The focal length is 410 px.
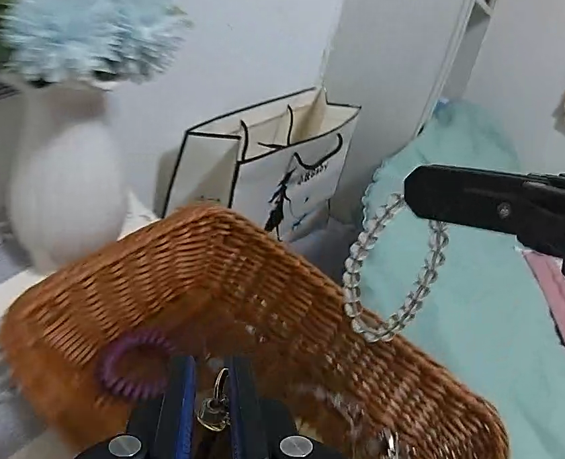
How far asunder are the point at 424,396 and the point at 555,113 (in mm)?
1190

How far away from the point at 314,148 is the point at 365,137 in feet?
0.862

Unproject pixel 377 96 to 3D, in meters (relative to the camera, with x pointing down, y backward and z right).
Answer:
(-0.241, -0.716, 0.179)

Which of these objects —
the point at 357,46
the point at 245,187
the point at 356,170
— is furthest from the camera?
the point at 356,170

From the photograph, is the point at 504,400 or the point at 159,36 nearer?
the point at 159,36

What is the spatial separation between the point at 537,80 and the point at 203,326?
124.6 centimetres

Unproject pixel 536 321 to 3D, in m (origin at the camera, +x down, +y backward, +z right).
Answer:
(0.120, -0.496, 0.364)

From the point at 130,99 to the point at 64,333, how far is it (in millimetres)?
256

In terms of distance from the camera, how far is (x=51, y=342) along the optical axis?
0.699ft

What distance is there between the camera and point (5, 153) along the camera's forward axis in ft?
0.941

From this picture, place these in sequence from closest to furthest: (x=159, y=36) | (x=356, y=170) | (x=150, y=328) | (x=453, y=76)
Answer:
(x=159, y=36), (x=150, y=328), (x=356, y=170), (x=453, y=76)

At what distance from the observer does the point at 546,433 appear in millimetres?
368

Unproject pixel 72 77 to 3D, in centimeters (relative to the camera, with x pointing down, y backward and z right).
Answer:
(-7.8, -17.7, -10.1)

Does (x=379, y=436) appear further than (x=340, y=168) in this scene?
No

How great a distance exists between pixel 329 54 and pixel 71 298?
2.143 feet

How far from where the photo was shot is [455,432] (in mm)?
242

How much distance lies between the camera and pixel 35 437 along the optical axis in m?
0.198

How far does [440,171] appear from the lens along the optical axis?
0.138 meters

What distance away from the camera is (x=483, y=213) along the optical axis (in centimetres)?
12.7

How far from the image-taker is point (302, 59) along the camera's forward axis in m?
0.644

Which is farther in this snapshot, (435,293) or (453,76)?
(453,76)

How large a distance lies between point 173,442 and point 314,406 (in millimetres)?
203

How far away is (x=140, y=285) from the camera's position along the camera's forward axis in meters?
0.273
